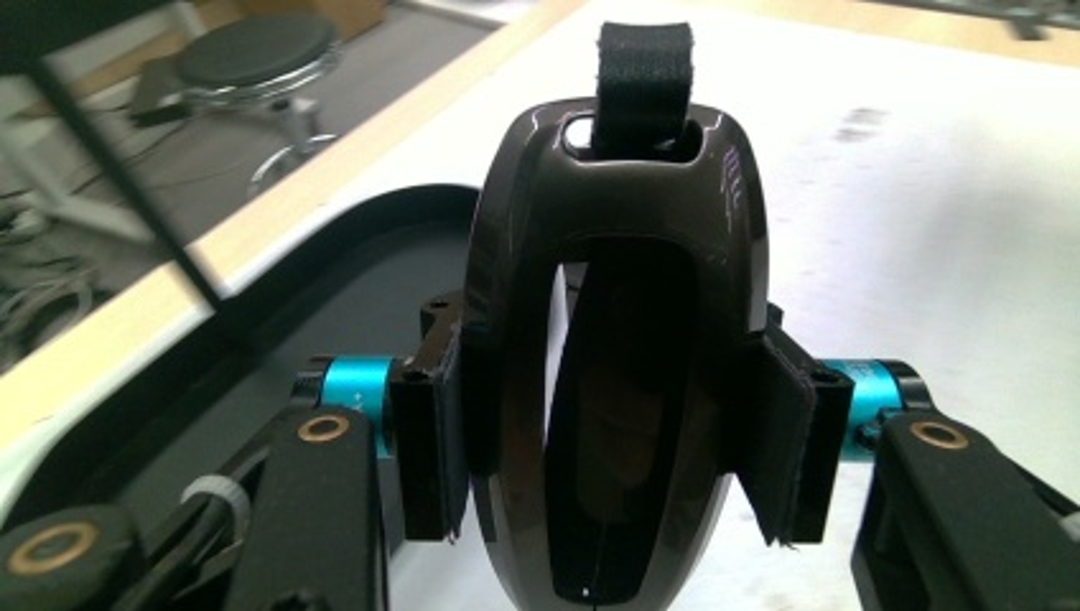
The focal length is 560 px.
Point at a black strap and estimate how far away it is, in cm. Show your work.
Position in the image: (645, 70)
Opposite edges: (599, 84), (687, 91)
Apparent span = sqrt((687 - 599)**2 + (91 - 84)**2) = 88 px
Real span ~ 1.2 cm
Distance from the camera = focal length * real span / apparent span = 560 * 1.2 / 88 = 7.6 cm
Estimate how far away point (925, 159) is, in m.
0.365
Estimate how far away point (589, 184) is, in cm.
7.4
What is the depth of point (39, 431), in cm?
30.5
